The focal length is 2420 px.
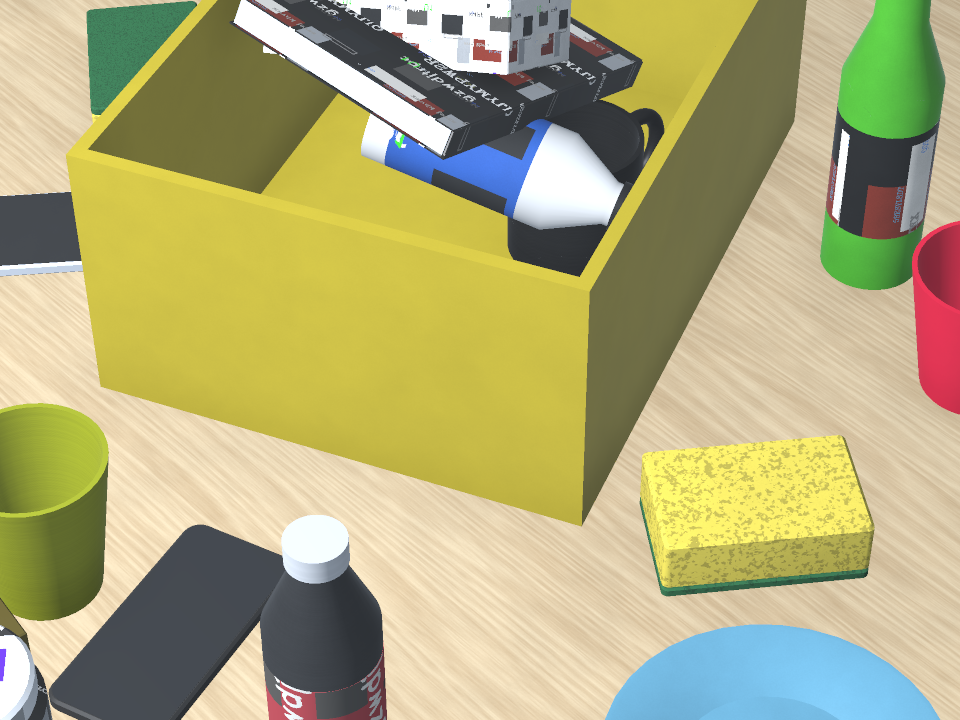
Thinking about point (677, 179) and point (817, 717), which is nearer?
point (817, 717)

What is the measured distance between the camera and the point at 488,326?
1256 mm

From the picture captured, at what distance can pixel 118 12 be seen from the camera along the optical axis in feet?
5.349

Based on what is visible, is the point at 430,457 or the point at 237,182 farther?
the point at 237,182

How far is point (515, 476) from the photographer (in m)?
1.322

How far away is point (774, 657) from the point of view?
1.241 meters

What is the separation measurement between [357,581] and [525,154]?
352 mm

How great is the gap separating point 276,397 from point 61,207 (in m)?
0.252

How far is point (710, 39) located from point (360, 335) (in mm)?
400

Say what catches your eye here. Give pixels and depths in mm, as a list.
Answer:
- bottle (322, 631): 1086 mm
- book (425, 82): 1328 mm

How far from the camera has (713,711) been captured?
1.225 m

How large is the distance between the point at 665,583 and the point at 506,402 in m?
0.128

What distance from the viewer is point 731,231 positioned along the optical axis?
1.500 m

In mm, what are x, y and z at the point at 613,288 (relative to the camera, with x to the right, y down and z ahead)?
(69, -37, 1257)

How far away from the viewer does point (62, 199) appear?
1.529m

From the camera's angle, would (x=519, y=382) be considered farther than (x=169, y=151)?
No

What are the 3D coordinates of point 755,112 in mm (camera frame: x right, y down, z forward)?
(168, -151, 1477)

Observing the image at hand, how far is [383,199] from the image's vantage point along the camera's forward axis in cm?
153.6
